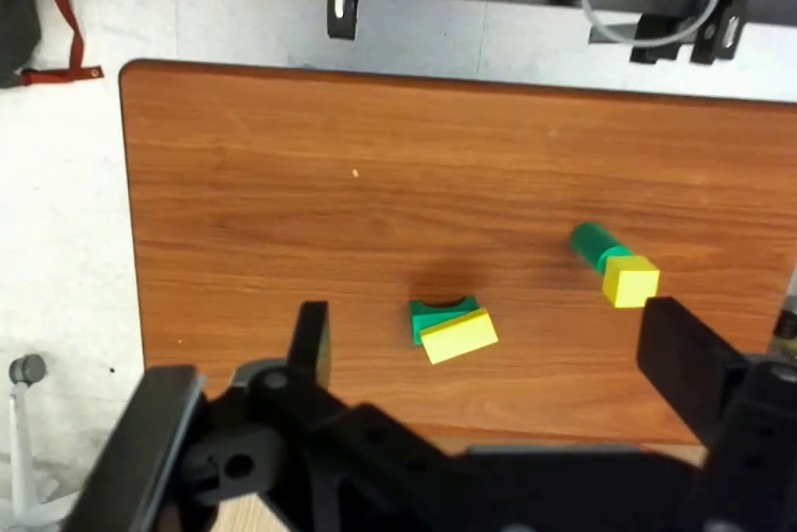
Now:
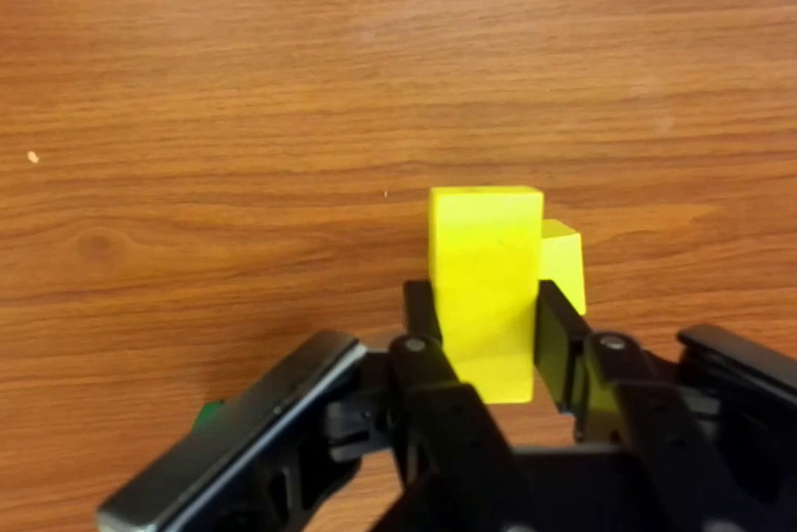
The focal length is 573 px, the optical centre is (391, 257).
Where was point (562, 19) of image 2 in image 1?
[660, 137]
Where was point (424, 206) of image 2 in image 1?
[561, 228]
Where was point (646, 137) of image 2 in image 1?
[691, 206]
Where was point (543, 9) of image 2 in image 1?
[651, 131]
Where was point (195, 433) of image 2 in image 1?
on the gripper
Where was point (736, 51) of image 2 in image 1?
[751, 167]
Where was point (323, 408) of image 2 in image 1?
on the gripper
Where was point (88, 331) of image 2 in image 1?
[362, 269]
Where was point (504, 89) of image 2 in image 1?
[619, 171]
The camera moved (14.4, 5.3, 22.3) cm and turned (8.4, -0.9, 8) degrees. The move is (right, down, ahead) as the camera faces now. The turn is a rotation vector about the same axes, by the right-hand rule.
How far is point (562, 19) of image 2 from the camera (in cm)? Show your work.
Same point in image 1: (660, 137)
Lens distortion: small
Corrected for the turn = (660, 137) rotated by (-8.4, 0.9, -8) degrees = (651, 186)
Parallax in y = 186 - 19 = 167 px
Pixels from centre = 186 - 257 = -71 px
Depth = (focal length · move down - pixels from centre · move ahead) / parallax = (573 · 5.3 - (-71) · 22.3) / 167 = (3036.9 - (-1583.3)) / 167 = 4620.2 / 167 = 27.7 cm
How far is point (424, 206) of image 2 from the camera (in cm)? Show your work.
Same point in image 1: (561, 228)
Lens distortion: small
Corrected for the turn = (561, 228) rotated by (-8.4, 0.9, -8) degrees = (571, 288)
Parallax in x = 571 - 424 = 147 px
Pixels from centre = 571 - 391 = 180 px
Depth = (focal length · move right - pixels from centre · move ahead) / parallax = (573 · 14.4 - 180 · 22.3) / 147 = (8251.2 - 4014) / 147 = 4237.2 / 147 = 28.8 cm
